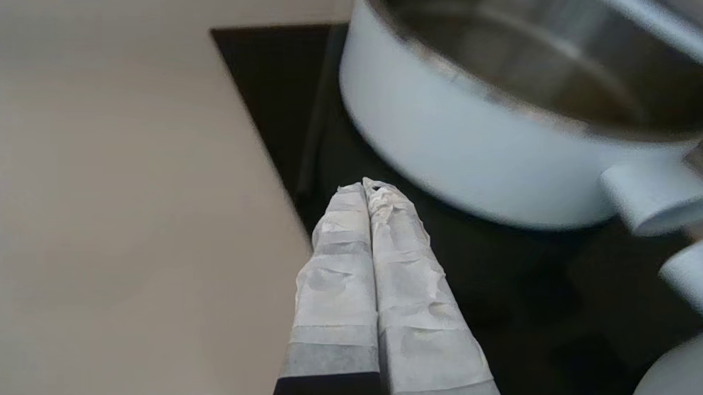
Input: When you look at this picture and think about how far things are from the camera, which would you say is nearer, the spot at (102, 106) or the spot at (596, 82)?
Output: spot at (102, 106)
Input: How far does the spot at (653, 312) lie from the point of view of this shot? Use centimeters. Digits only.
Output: 33.4
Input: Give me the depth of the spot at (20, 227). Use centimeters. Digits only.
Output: 27.2
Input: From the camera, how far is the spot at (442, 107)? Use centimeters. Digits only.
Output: 32.7
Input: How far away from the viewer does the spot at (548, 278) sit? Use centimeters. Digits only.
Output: 33.6
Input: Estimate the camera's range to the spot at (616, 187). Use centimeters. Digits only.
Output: 32.2
